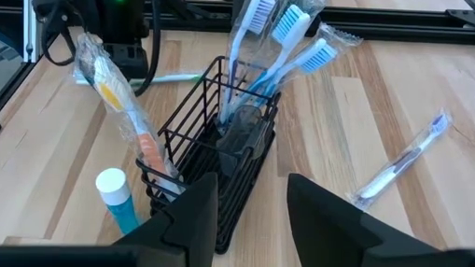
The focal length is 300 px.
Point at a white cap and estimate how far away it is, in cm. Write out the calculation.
Pixel: (110, 180)
Edge pixels: (107, 168), (117, 205)
Size in pixels = √((117 − 107)² + (205 − 168)²) = 38 px
Actual size ≈ 2.9 cm
Distance = focal length × actual size ÷ size in pixels = 300 × 2.9 ÷ 38 = 22.9 cm
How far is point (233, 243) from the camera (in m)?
0.287
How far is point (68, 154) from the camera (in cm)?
35.2
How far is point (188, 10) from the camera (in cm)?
50.5
